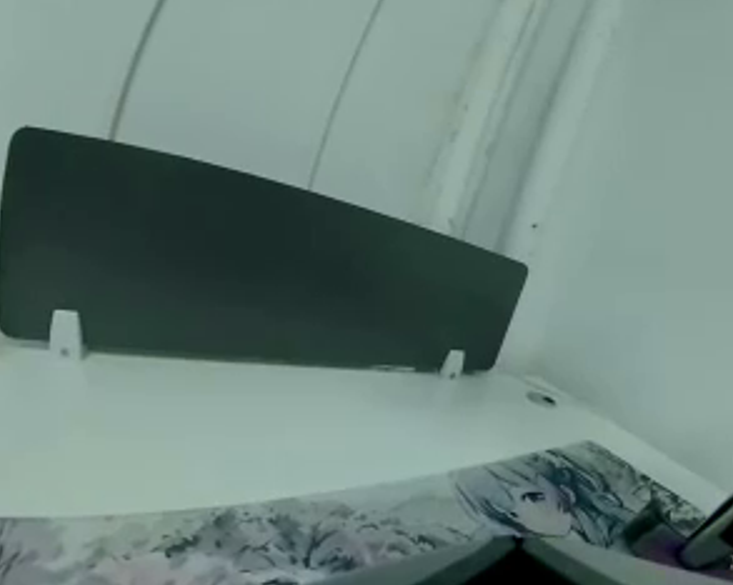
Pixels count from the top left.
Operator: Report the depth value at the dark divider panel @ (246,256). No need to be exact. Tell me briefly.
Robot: Looks like 20 inches.
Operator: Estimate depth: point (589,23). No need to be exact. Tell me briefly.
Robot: Roughly 27 inches.
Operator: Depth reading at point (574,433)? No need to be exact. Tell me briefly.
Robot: Somewhere near 22 inches.
